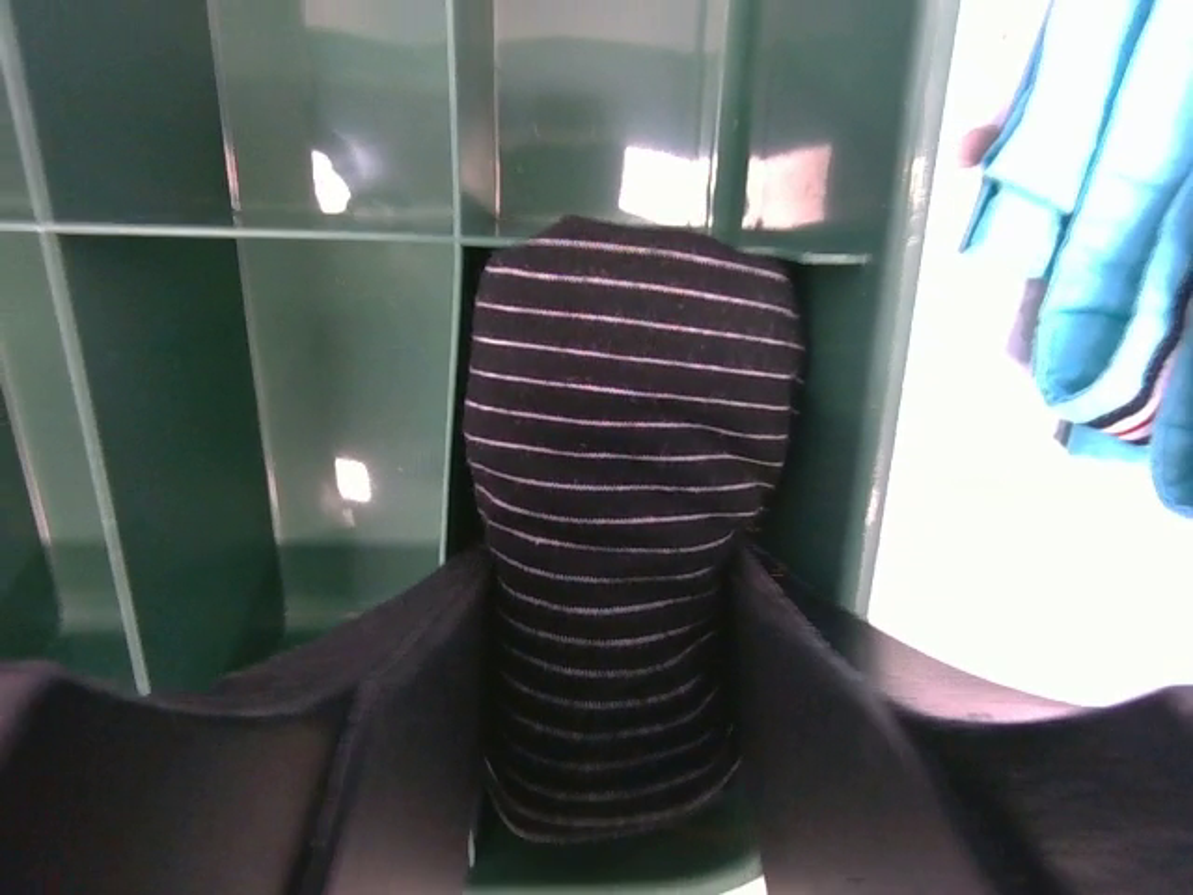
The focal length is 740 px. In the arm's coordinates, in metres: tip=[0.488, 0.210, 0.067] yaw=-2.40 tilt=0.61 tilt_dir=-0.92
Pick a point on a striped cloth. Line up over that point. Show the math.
Striped cloth: at (640, 353)
Going straight down, the gripper lands at: (604, 547)
Gap right in the picture ≈ 0.004 m
Gap up in the picture ≈ 0.043 m
Picture right, in the arm's axes = (cos(yaw), sin(yaw)) = (cos(-2.40), sin(-2.40)) = (-0.737, -0.675)
Picture up, in the arm's axes = (-sin(yaw), cos(yaw)) = (0.675, -0.737)
Move = gap right × picture right + gap up × picture up = 0.004 × (-0.737, -0.675) + 0.043 × (0.675, -0.737) = (0.026, -0.034) m
New position = tip + move = (0.488, 0.210) + (0.026, -0.034) = (0.514, 0.176) m
Distance to move = √(0.026² + (-0.034)²) = 0.043 m
Already lined up (within 0.02 m)? 0.043 ≥ 0.02, so no
